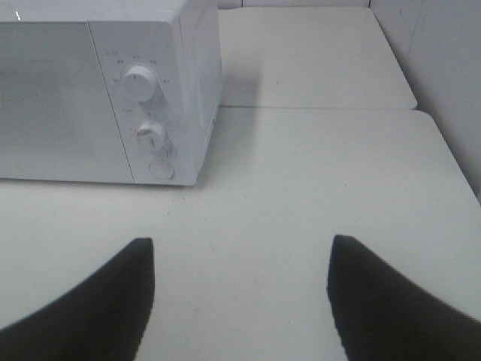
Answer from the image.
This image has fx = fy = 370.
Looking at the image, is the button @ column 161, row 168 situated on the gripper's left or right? left
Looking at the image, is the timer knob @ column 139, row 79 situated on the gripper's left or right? left
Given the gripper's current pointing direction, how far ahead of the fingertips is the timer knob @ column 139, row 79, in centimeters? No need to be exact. 34 cm
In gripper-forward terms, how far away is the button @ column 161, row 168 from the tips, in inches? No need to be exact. 16 in
